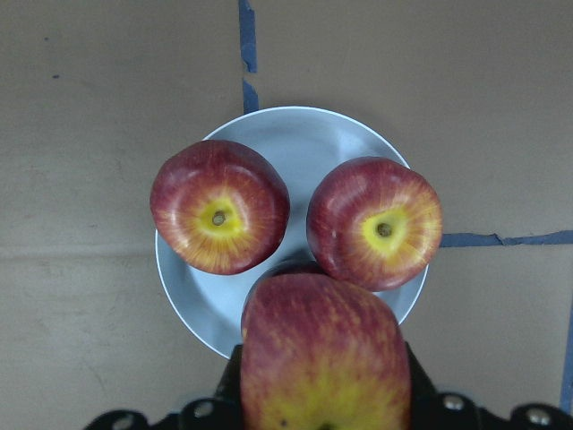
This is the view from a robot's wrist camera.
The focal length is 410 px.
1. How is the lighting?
Soft and somewhat dim
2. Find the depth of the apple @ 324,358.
10.8 centimeters
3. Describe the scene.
Two red and yellow apples rest on a pale plate, seen from above, and another is close to the camera at the gripper, partly hiding something dark red behind it. The plate sits on a brown, paper-like surface marked with strips of blue tape.
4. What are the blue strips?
They look like pieces of tape stuck to the brown surface.
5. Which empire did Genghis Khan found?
The Mongol Empire
